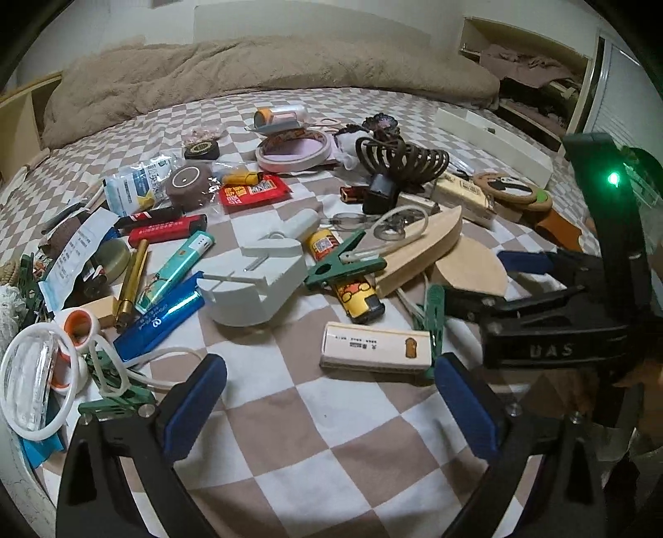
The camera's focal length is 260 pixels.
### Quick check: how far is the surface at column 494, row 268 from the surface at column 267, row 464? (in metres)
Around 0.198 meters.

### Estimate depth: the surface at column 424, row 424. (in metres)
Around 0.110 meters.

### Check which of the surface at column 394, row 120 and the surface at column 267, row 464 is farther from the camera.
The surface at column 394, row 120.

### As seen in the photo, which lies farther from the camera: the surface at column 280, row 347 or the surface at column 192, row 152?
The surface at column 192, row 152.

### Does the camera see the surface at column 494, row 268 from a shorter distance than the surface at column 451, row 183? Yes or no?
Yes.

